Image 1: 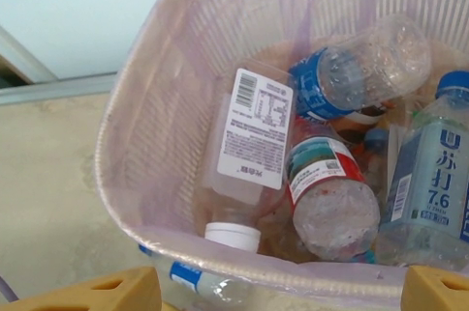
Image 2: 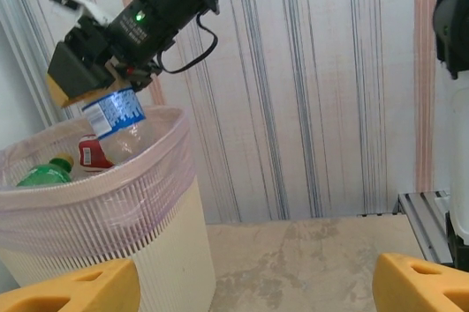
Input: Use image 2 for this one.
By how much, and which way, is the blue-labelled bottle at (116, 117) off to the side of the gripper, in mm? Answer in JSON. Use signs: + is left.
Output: {"left_mm": 149}
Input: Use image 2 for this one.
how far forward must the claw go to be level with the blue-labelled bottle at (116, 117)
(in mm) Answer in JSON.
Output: {"answer_mm": 283}
